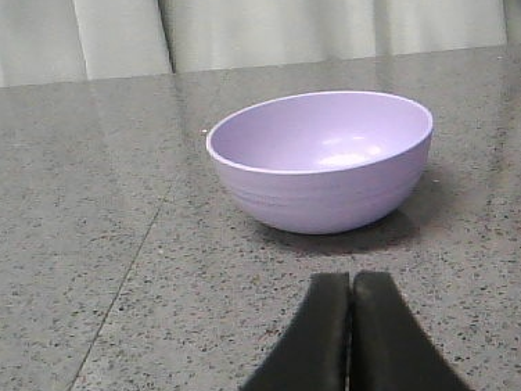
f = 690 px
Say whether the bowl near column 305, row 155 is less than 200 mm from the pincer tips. No
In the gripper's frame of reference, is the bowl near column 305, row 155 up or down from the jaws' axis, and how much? Down by 97 mm
